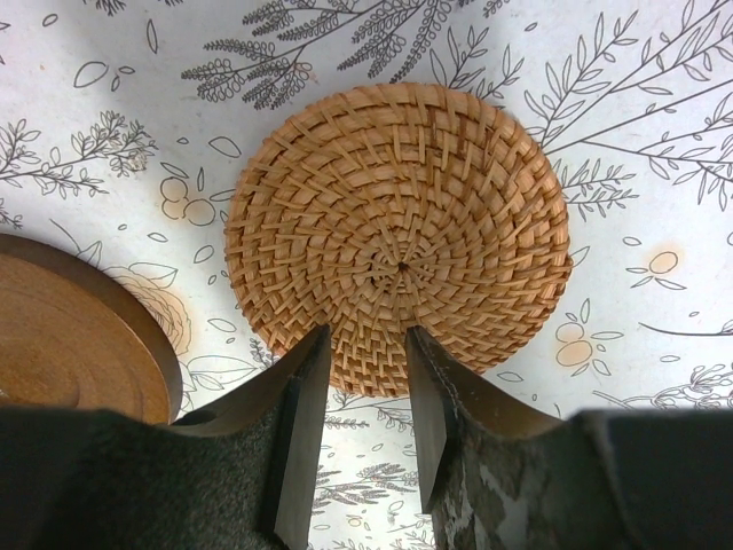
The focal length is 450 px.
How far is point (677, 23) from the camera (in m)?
0.111
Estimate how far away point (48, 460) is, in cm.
3.2
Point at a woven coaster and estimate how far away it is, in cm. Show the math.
Location: (397, 206)
Endpoints: (232, 284), (561, 189)
Size in the image = sqrt((561 - 232)^2 + (284 - 189)^2) = 342 px
Real size: about 10.2 cm
Distance = focal length * real size / size in the image = 450 * 10.2 / 342 = 13.4 cm
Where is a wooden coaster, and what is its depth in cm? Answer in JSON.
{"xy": [83, 346], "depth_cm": 15.2}
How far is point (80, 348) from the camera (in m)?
0.152
